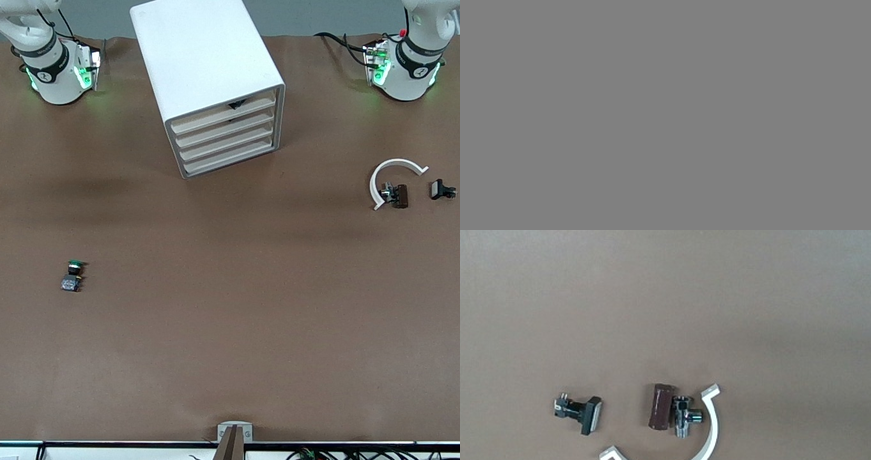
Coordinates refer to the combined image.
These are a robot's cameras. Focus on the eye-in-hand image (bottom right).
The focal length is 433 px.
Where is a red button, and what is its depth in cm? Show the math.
Location: (658, 407)
Edge pixels: (657, 429), (666, 385)
Size in the image = √((666 - 657)² + (429 - 385)²) = 45 px
Physical size ≈ 6.3 cm
Distance from the camera = focal length × physical size / size in the image = 433 × 6.3 / 45 = 60.6 cm
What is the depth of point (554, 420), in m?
0.642
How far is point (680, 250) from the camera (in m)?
0.572
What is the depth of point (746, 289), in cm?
57.8
